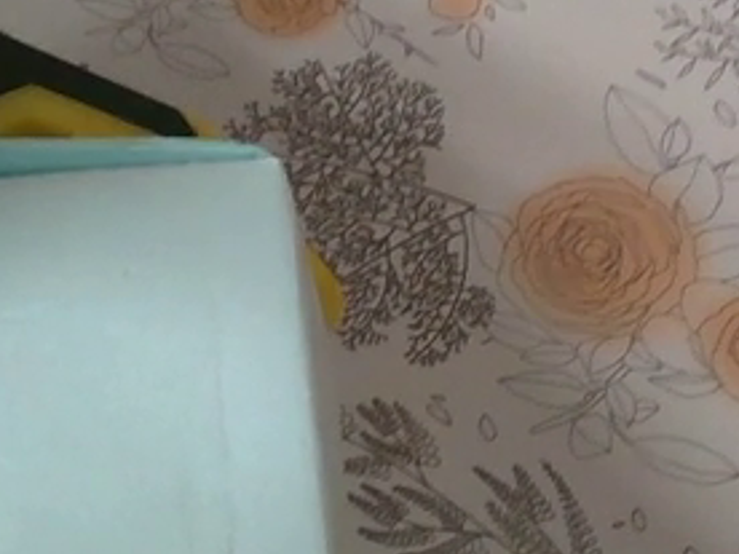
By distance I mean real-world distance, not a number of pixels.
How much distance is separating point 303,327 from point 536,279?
0.12 m

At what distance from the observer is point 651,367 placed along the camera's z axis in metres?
0.21

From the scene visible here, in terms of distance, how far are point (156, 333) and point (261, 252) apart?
16mm

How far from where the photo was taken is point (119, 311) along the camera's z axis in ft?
0.39

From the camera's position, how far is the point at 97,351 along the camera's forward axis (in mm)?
116

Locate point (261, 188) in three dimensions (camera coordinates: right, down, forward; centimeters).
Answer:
(-1.3, -1.1, 12.9)

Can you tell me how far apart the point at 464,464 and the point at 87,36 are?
14.9 cm

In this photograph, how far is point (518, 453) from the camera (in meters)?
0.21

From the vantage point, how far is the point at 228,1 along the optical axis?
10.71 inches

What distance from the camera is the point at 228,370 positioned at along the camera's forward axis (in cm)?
11.6

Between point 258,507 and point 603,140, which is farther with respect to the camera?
point 603,140

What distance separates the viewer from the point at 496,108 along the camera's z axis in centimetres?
24.8

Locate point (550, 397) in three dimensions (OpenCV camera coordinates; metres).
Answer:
(0.037, 0.025, 0.214)

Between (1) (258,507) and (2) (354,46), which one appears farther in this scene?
(2) (354,46)

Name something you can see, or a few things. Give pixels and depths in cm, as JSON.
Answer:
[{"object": "pale panel", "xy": [132, 504], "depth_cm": 10.8}]

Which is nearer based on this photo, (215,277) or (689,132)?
(215,277)

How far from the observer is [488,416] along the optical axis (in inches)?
8.39

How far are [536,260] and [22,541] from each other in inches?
5.77
